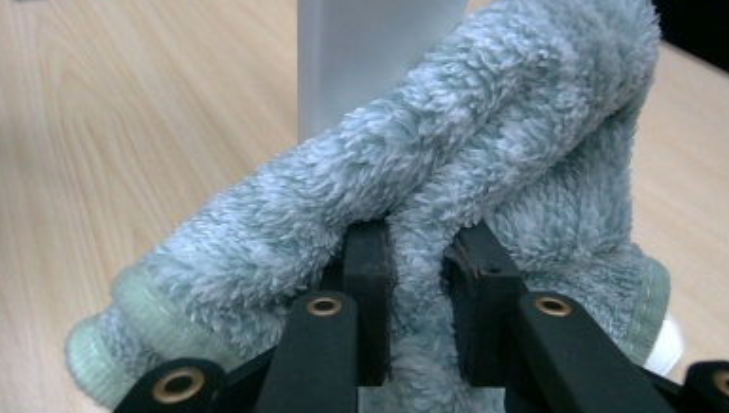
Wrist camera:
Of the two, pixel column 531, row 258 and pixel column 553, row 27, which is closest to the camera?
That's pixel column 553, row 27.
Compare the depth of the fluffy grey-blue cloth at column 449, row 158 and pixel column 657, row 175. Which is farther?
Pixel column 657, row 175 is the more distant one.
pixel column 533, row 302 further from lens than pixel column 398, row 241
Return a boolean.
False
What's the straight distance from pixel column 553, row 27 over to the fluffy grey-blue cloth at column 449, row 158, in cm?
Straight line: 3.2 cm.
